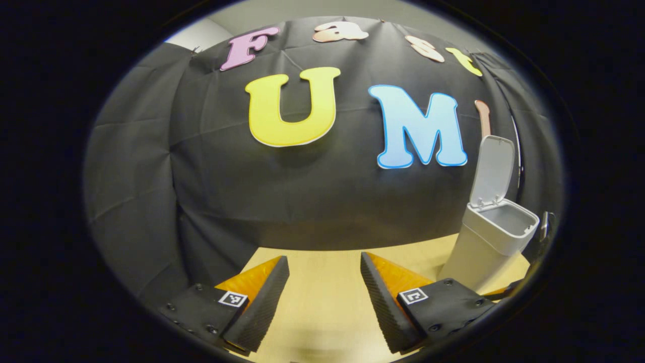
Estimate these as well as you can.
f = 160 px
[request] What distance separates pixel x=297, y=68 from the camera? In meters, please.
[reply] 0.422 meters
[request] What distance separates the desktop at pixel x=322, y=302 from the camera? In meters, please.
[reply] 0.346 meters
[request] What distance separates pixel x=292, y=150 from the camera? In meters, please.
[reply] 0.500 meters
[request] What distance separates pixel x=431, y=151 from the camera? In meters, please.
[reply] 0.462 meters
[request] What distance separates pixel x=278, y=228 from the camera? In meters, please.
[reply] 0.577 meters
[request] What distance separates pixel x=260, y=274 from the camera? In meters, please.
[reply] 0.100 meters
